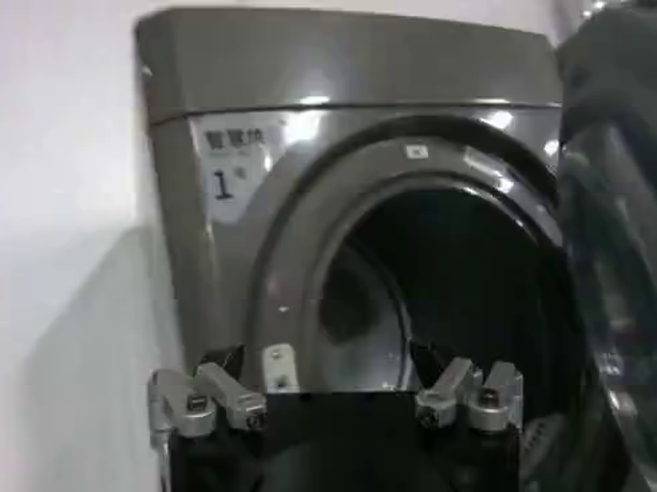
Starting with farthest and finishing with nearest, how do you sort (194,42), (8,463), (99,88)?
(99,88), (8,463), (194,42)

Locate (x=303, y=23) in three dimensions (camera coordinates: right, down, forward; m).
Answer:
(-0.033, -0.279, 0.555)

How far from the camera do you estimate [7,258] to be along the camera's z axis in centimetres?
107.1

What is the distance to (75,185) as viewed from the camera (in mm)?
1184

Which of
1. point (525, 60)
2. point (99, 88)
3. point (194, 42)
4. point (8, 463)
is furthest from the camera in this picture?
point (99, 88)

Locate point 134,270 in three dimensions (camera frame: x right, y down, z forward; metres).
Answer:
(-0.535, 0.068, 1.192)

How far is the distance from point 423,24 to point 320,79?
19.9cm

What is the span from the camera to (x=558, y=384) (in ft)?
2.074

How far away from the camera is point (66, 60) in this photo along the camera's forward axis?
126.0cm

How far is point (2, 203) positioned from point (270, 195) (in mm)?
986

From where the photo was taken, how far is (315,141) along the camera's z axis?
1.729 ft

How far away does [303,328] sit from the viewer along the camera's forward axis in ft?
1.596

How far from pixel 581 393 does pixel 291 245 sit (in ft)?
1.503

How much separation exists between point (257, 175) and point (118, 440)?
92.4 centimetres

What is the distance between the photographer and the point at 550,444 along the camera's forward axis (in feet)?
1.973

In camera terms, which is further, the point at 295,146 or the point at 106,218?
the point at 106,218

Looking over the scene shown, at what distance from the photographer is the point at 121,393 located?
110.0 cm

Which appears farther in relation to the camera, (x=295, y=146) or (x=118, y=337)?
(x=118, y=337)

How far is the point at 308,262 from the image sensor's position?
19.65 inches

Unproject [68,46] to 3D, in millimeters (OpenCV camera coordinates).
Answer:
(-768, -590, 1272)

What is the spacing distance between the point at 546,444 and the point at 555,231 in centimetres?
29.9

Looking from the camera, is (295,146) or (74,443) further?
(74,443)

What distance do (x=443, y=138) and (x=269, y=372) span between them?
1.293 ft
